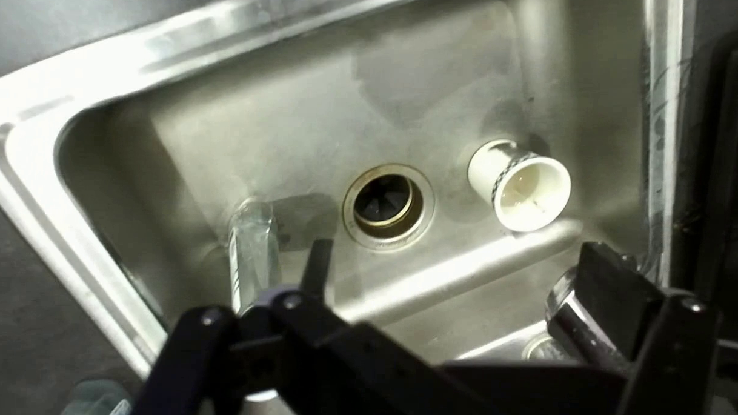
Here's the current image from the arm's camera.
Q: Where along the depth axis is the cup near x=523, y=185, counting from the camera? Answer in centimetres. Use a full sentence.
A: From the viewpoint of this photo, the cup near x=523, y=185 is 48.8 cm away.
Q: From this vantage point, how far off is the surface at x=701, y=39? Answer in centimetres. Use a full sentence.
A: The surface at x=701, y=39 is at a depth of 39.1 cm.
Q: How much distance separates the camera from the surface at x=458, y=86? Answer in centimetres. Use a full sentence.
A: Seen from the camera, the surface at x=458, y=86 lies at a depth of 49.2 cm.
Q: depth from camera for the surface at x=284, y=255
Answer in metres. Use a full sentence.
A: The z-distance from the camera to the surface at x=284, y=255 is 0.531 m.
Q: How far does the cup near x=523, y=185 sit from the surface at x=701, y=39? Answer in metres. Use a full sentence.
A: The distance separating the surface at x=701, y=39 and the cup near x=523, y=185 is roughly 0.201 m.
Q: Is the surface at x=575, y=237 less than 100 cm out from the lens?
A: Yes.
